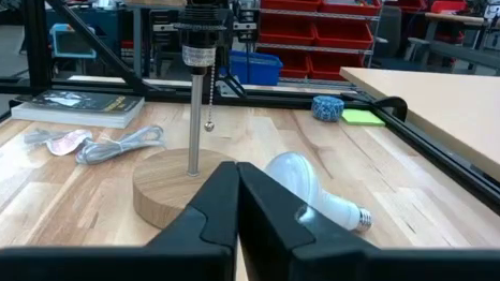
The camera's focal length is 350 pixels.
Are the gripper fingertips closer than 4 inches to the bulb seen at x=307, y=188? (Y/N)
N
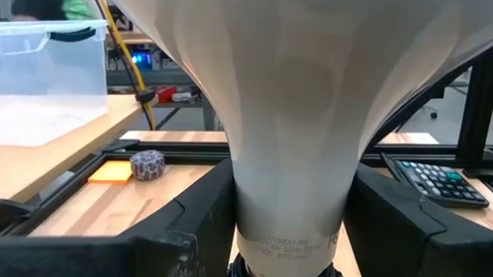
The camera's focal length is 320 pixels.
Are the gripper fingertips closer than 3.3 inches to the bulb? (Y/N)
Y
